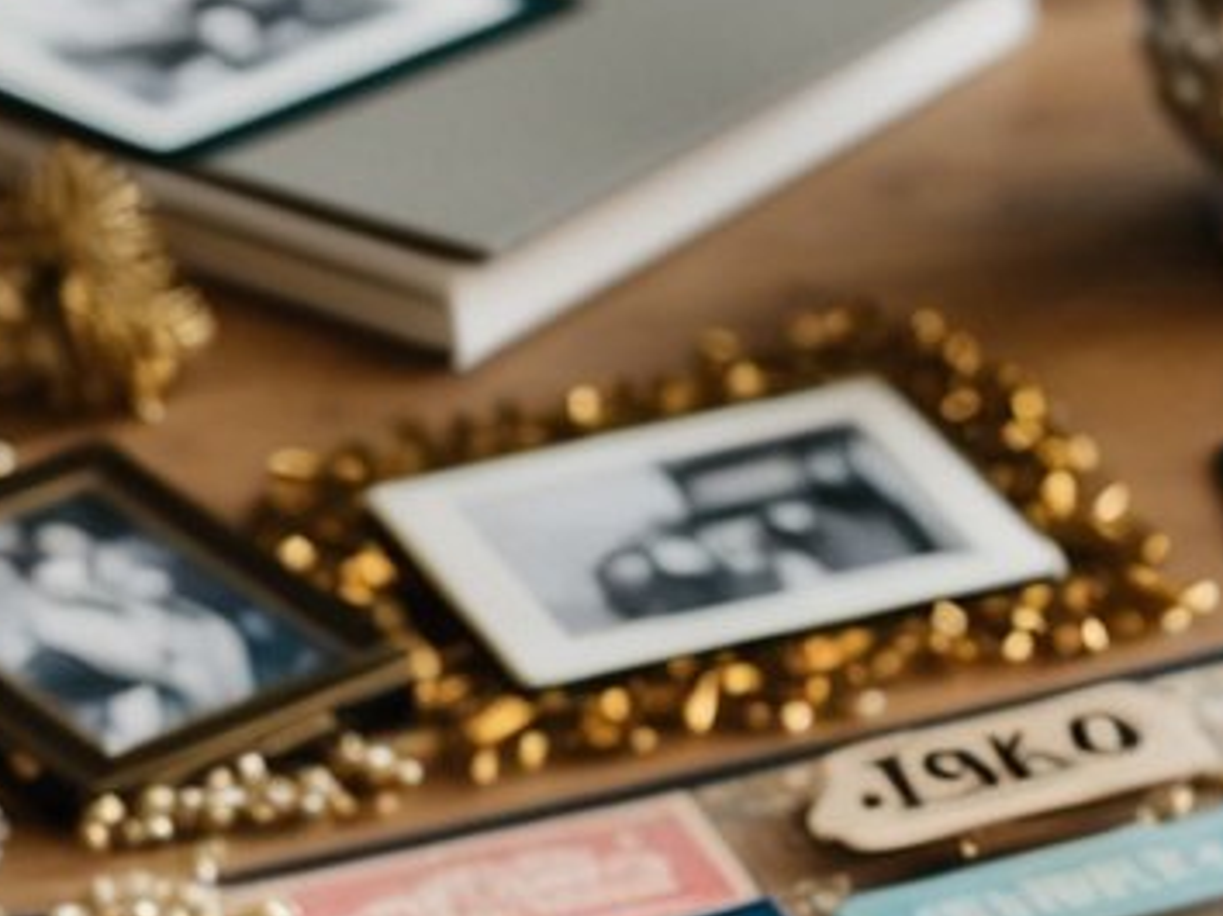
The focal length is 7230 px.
Please report the distance between the lens and the gold tinsel garland.
Approximately 155 cm.
